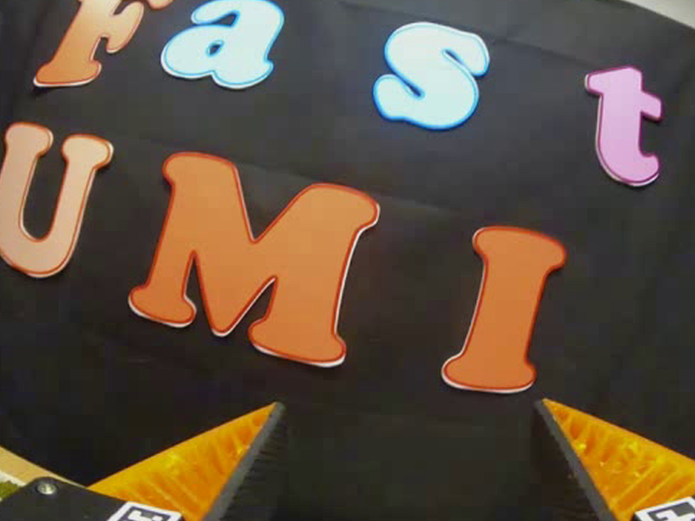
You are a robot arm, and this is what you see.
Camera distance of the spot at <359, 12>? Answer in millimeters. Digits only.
812
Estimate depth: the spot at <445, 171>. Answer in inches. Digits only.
29.9
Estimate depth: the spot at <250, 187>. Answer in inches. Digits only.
29.9
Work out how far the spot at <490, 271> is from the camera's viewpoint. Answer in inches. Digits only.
29.0
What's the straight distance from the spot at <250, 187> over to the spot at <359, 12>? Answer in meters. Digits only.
0.460
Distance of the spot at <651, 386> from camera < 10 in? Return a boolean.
false
